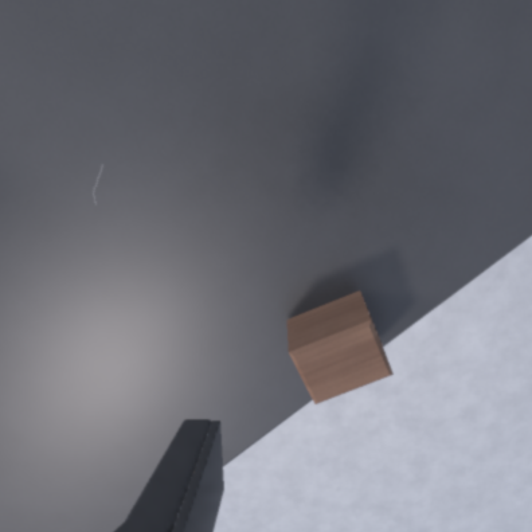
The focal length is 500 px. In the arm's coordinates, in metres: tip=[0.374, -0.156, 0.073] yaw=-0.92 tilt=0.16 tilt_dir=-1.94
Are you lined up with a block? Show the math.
Block: pixel (337, 348)
Spot straight below the gripper: (362, 343)
Offset right in the image: about -0.007 m
Offset up in the image: about -0.001 m
Image right, in the arm's axes = (cos(yaw), sin(yaw)) = (cos(-0.92), sin(-0.92)) = (0.606, -0.796)
Image up, in the arm's axes = (-sin(yaw), cos(yaw)) = (0.796, 0.606)
Move = offset right * image right + offset up * image up = -0.007 * (0.606, -0.796) + (-0.001) * (0.796, 0.606) = (-0.005, 0.005) m
Target = tip + move = (0.374, -0.156) + (-0.005, 0.005) = (0.369, -0.151) m
Length of the move = sqrt((-0.005)^2 + 0.005^2) = 0.007 m
Lined up (within 0.02 m)? 0.007 < 0.02, so yes
